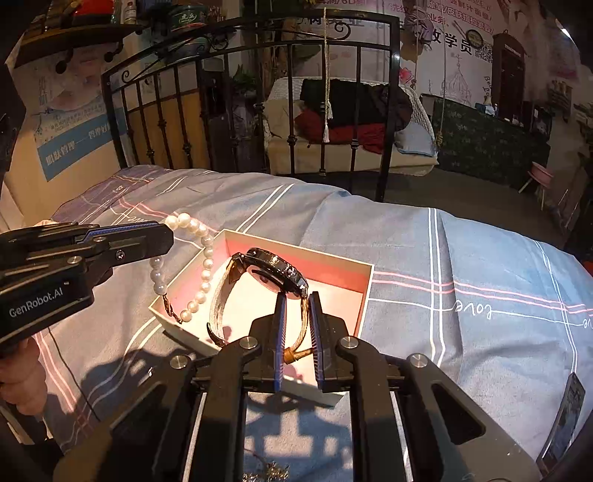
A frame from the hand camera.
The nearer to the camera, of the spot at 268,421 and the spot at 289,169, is the spot at 268,421.
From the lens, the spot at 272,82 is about 1.61m away.
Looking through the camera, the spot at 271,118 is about 1.34m away.
